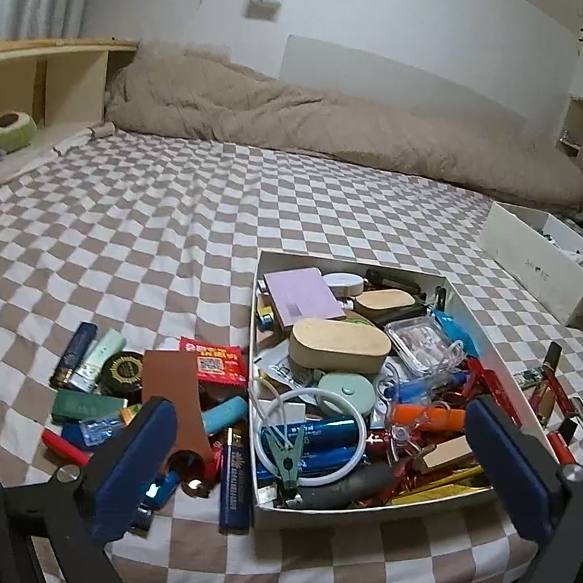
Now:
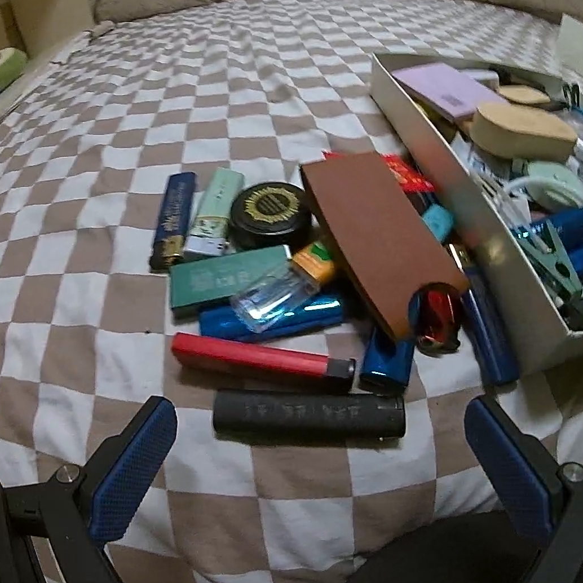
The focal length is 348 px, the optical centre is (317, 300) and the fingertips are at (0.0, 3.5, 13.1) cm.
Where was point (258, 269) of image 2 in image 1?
[103, 409]
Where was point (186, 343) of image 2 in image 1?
[49, 436]
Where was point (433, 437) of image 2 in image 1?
[170, 541]
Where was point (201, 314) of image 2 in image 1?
[65, 423]
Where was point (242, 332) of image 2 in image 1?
[80, 442]
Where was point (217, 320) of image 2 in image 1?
[71, 430]
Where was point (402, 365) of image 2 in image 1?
[163, 493]
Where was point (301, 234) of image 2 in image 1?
[137, 395]
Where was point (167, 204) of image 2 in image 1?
[71, 344]
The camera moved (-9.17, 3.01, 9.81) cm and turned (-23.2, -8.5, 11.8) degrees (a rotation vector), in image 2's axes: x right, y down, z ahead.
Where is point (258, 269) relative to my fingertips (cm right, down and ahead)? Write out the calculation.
Same point in image 1: (103, 409)
Lens distortion: too large to triangulate
Estimated depth ≈ 17.4 cm
Right of the camera = (x - centre x) · depth / focal length = (258 - 317) · 17.4 / 348 = -2.9 cm
Down from the camera = (y - centre y) · depth / focal length = (269 - 300) · 17.4 / 348 = -1.6 cm
From the fingertips = (right, down, depth) - fingertips = (-2.9, -1.6, 17.4) - (0.0, 3.5, 13.1) = (-2.9, -5.1, 4.3) cm
Is that point where the fingertips would close? no
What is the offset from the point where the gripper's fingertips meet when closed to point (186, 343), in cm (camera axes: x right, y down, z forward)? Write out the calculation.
Same point in image 1: (49, 436)
Lens distortion: too large to triangulate
Estimated depth ≈ 14.0 cm
Right of the camera ≈ -5.6 cm
Down from the camera ≈ 1.8 cm
From the fingertips = (right, down, depth) - fingertips = (-5.6, 1.8, 14.0) - (0.0, 3.5, 13.1) = (-5.6, -1.7, 0.9) cm
Is that point where the fingertips would close? no
